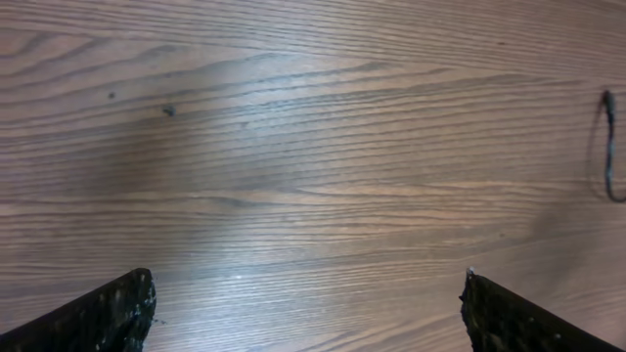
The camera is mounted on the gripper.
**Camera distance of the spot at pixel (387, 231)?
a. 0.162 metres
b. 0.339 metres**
b

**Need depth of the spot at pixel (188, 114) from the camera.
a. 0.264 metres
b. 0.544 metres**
a

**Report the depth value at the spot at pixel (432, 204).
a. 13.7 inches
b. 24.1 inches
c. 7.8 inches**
a

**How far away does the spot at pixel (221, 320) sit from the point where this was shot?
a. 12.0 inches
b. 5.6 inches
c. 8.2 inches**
a

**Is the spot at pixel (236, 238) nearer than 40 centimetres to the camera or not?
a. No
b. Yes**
b

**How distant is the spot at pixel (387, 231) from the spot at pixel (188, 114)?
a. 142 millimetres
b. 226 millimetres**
b

